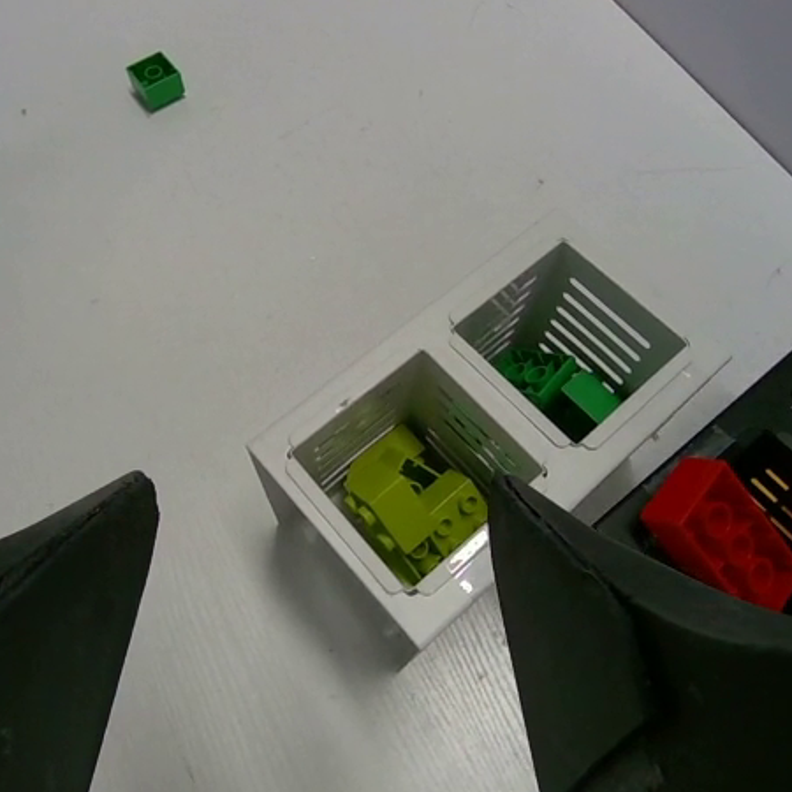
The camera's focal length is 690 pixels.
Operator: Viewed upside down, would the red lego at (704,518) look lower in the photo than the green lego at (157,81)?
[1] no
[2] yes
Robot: [1]
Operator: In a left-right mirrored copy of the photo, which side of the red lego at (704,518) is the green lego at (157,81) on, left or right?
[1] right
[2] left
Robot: [1]
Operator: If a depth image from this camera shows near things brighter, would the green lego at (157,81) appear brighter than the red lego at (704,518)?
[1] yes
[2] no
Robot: [2]
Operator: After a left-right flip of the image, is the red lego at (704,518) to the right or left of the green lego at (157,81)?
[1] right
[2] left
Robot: [2]
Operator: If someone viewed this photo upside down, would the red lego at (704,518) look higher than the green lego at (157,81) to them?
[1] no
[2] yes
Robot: [2]
